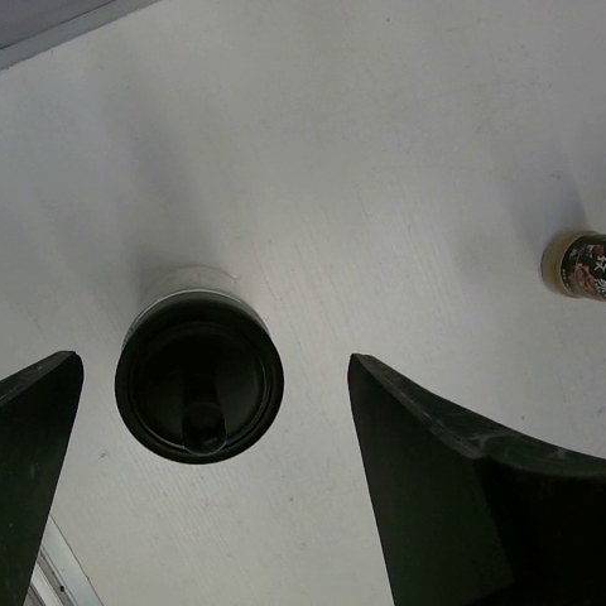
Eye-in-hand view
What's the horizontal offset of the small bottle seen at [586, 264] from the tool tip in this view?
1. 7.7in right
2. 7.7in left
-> 1
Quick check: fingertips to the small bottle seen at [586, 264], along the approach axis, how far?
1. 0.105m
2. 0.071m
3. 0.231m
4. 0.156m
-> 1
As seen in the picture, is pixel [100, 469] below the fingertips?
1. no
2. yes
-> 2
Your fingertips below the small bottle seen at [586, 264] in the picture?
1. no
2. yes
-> 2
